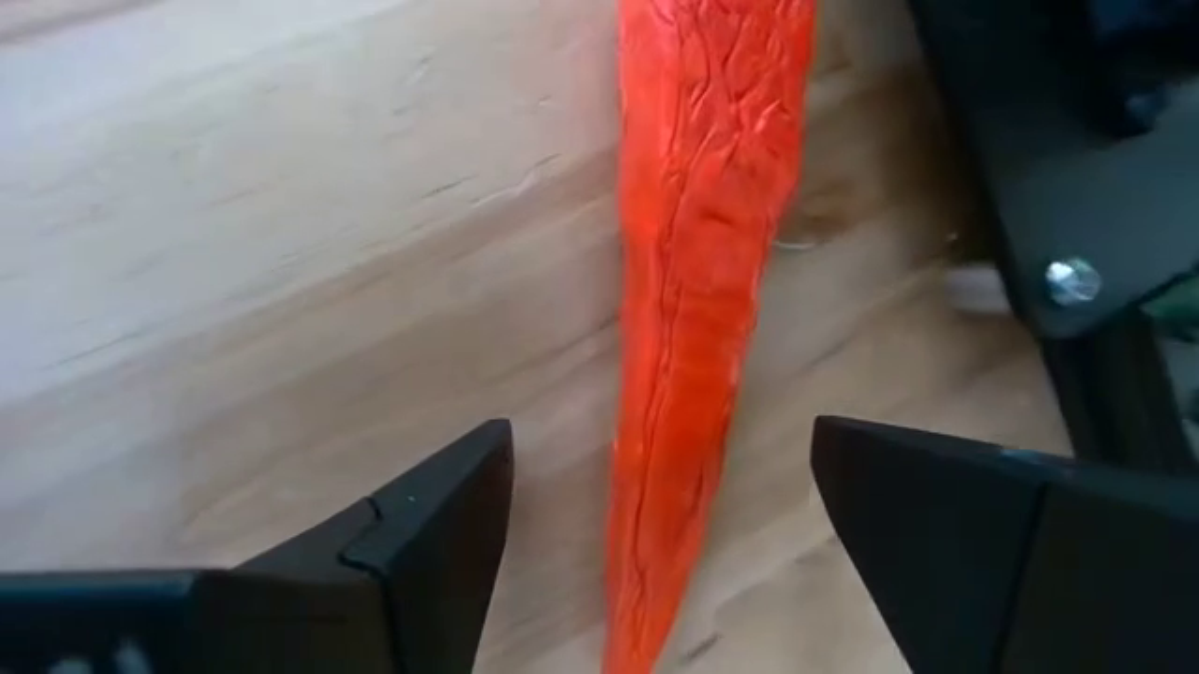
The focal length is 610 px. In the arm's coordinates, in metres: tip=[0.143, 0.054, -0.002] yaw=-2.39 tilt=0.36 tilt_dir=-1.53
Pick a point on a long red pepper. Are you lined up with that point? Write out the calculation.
Long red pepper: at (714, 53)
Spot straight below the gripper: (667, 439)
Gap right in the image: about 0.007 m
Gap up in the image: about 0.067 m
Image right, in the arm's axes = (cos(yaw), sin(yaw)) = (cos(-2.39), sin(-2.39)) = (-0.731, -0.683)
Image up, in the arm's axes = (-sin(yaw), cos(yaw)) = (0.683, -0.731)
Move = gap right * image right + gap up * image up = 0.007 * (-0.731, -0.683) + 0.067 * (0.683, -0.731) = (0.041, -0.054) m
Target = tip + move = (0.143, 0.054) + (0.041, -0.054) = (0.184, 0.000) m
Length of the move = sqrt(0.041^2 + (-0.054)^2) = 0.068 m
Lined up (within 0.02 m)? 0.068 >= 0.02, so no
